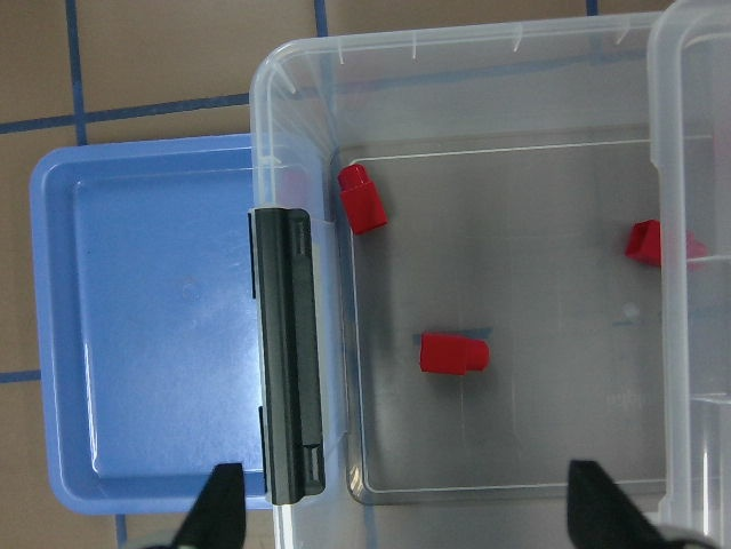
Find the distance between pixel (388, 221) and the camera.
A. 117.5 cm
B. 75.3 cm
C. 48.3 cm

C. 48.3 cm

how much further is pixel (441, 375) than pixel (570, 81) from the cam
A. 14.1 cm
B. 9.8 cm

B. 9.8 cm

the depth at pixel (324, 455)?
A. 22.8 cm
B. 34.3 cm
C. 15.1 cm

B. 34.3 cm

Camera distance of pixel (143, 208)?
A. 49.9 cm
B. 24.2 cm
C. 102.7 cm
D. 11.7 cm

A. 49.9 cm

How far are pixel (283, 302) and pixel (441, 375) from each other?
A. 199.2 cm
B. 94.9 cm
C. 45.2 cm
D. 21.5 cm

D. 21.5 cm

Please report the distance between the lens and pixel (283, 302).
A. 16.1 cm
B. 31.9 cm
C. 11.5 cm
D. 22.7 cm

B. 31.9 cm

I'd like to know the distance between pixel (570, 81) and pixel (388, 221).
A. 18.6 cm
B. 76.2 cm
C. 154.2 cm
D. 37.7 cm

A. 18.6 cm

